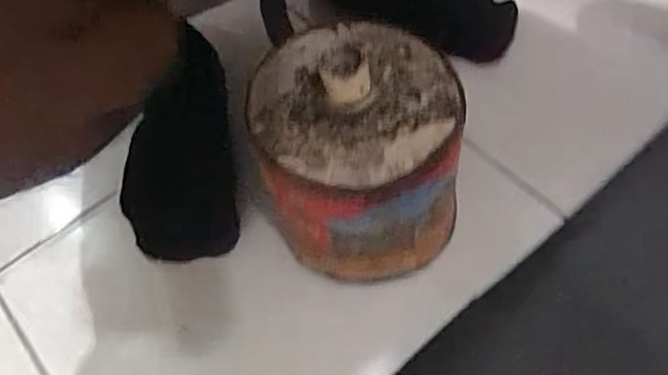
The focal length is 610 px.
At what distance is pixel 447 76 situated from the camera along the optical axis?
0.403m

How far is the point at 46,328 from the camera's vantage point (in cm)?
48.9

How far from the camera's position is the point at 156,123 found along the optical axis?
0.556 meters

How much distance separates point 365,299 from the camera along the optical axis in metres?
0.480

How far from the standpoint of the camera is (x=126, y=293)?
50.1cm

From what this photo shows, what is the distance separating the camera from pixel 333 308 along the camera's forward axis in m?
0.477

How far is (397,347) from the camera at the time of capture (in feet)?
1.500

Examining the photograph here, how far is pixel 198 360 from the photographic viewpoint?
1.547 ft

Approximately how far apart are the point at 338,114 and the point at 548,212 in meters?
0.219

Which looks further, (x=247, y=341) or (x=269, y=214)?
(x=269, y=214)

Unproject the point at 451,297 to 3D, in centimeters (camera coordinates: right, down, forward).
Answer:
(9.2, 8.6, 47.6)

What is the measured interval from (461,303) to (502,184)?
114mm

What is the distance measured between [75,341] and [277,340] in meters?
0.160

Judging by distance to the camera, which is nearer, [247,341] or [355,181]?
[355,181]

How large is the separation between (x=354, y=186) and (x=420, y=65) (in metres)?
0.106

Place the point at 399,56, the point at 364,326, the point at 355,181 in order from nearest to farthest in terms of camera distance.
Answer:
the point at 355,181 → the point at 399,56 → the point at 364,326

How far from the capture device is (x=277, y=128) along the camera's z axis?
15.33 inches

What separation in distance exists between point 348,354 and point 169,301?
155 mm

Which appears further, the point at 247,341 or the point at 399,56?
the point at 247,341

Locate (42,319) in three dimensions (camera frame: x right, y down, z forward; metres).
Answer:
(-0.237, 0.108, 0.493)

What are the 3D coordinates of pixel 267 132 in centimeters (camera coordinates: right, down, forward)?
(-4.3, -3.5, 39.0)

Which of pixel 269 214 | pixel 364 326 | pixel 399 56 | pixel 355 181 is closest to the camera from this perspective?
pixel 355 181

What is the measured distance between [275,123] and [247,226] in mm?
154
